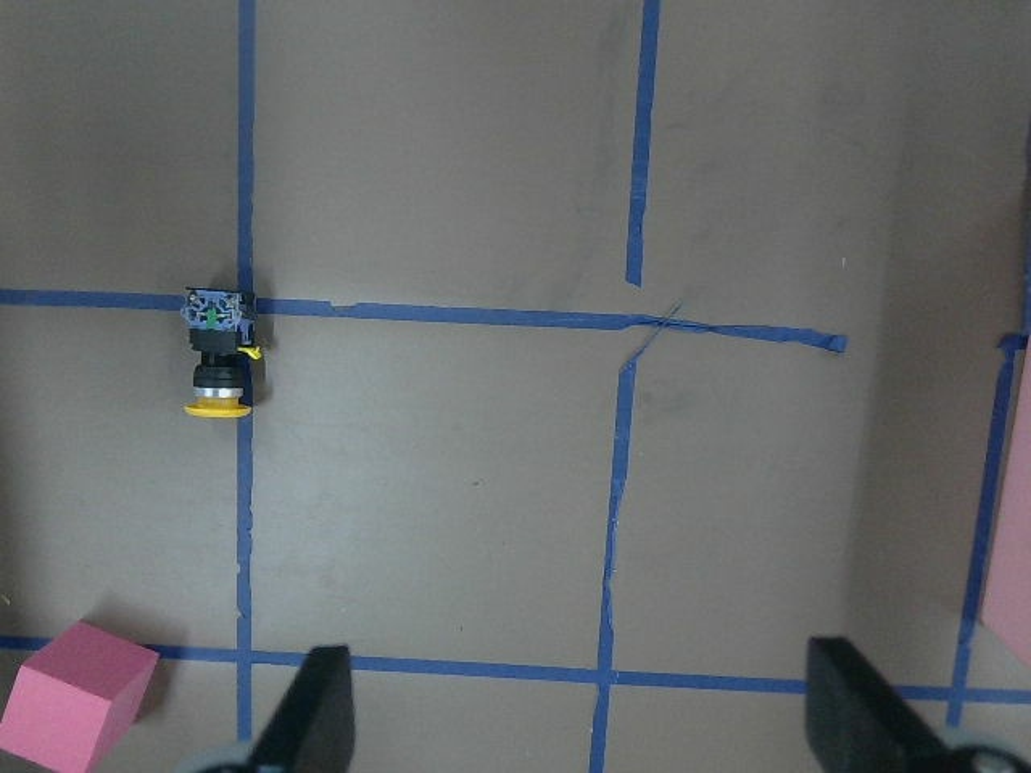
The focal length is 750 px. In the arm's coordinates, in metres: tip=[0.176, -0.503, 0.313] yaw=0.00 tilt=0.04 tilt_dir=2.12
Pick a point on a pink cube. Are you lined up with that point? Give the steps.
Pink cube: at (76, 693)
Where the gripper would land: (551, 442)
Error right in the image ≈ -0.289 m
Error up in the image ≈ -0.138 m
Image right, in the arm's axes = (cos(yaw), sin(yaw)) = (cos(0.00), sin(0.00)) = (1.000, 0.000)
Image up, in the arm's axes = (-sin(yaw), cos(yaw)) = (0.000, 1.000)
Move = error right * image right + error up * image up = -0.289 * (1.000, 0.000) + (-0.138) * (0.000, 1.000) = (-0.289, -0.138) m
Goal = tip + move = (0.176, -0.503) + (-0.289, -0.138) = (-0.113, -0.641) m
Distance to move = sqrt((-0.289)^2 + (-0.138)^2) = 0.320 m
Lined up (within 0.02 m)? 0.320 >= 0.02, so no
